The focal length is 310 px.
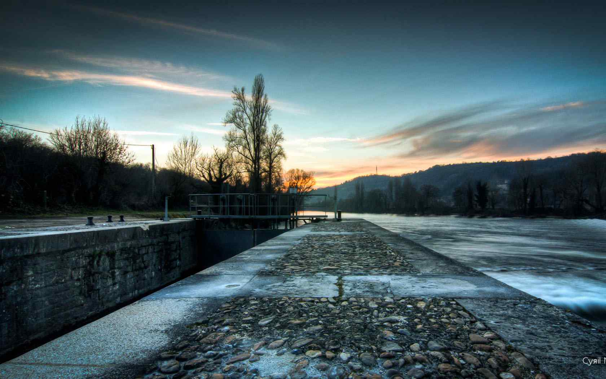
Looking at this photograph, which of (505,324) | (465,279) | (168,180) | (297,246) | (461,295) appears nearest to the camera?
(505,324)

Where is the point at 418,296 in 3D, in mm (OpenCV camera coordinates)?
(1218, 1131, 3227)

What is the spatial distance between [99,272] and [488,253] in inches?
509

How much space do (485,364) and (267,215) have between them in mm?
15082

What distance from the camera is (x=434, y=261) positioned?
5332 mm

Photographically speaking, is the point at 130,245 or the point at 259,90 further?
the point at 259,90

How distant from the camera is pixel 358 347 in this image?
214cm

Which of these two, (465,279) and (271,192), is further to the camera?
(271,192)

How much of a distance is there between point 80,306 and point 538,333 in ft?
25.4

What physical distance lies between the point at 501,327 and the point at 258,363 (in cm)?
192

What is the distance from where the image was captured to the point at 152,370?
185cm

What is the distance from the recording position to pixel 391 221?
137 feet

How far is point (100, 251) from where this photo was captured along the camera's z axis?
23.6 ft

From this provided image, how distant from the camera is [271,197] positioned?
19172mm

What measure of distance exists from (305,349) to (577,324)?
229cm

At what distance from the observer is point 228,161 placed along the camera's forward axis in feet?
97.6

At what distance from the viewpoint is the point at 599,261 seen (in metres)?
10.2

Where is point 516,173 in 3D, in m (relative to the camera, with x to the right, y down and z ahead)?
(52.92, -3.89, 75.94)

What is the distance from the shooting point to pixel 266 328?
96.7 inches

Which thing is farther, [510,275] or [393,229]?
[393,229]

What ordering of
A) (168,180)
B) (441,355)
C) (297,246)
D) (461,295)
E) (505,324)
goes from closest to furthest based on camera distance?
(441,355) < (505,324) < (461,295) < (297,246) < (168,180)

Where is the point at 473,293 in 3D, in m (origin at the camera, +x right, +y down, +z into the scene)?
(1.84, 1.13, 3.30)

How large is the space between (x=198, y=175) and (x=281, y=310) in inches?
1284
